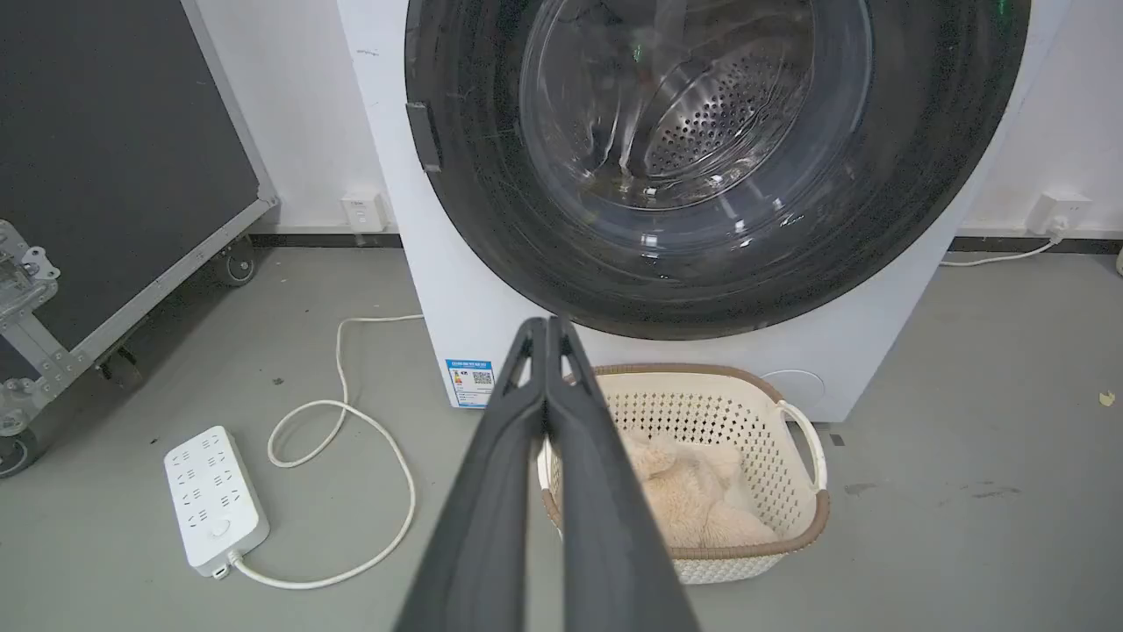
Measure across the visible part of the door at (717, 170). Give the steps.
Real size ≈ 48.2 cm
Endpoints: (424, 170), (972, 170)
Size in the image = 972 − 424 = 548 px
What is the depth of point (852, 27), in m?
0.347
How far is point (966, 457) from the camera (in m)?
0.616
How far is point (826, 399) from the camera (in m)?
0.609
